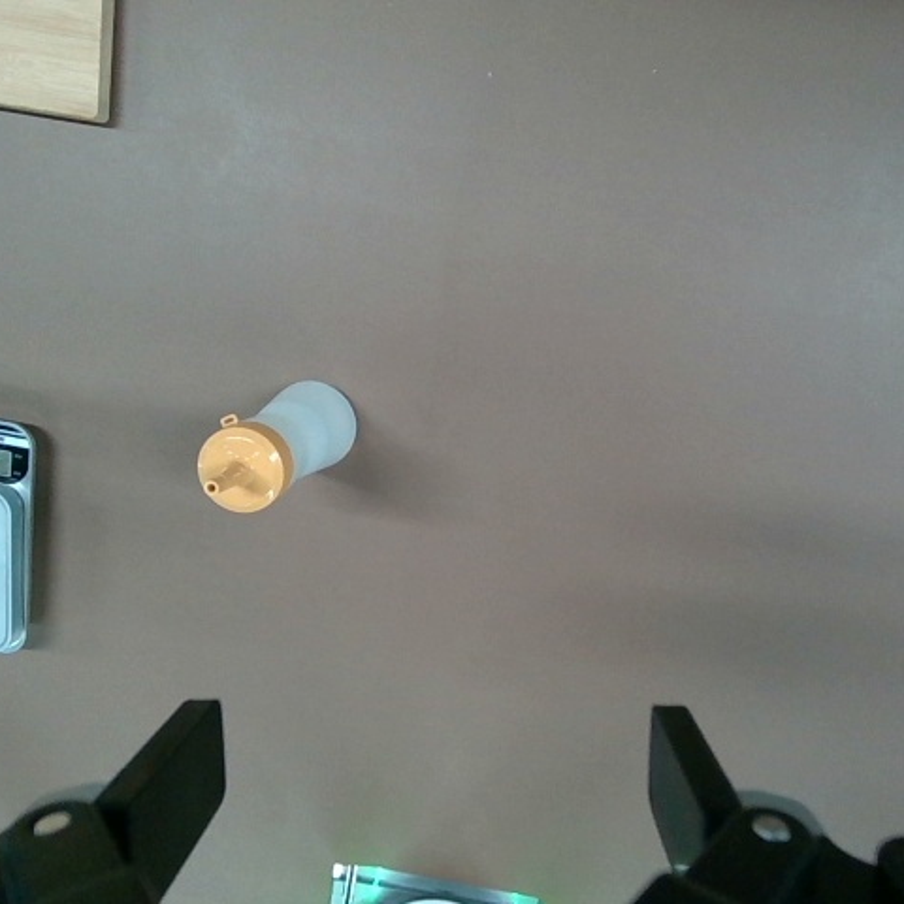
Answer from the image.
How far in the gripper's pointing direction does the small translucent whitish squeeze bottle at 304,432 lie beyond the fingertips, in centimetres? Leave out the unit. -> 32.9
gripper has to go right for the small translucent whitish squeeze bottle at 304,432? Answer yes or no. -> No.
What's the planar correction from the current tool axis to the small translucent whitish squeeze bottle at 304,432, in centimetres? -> left 11.0; up 3.7
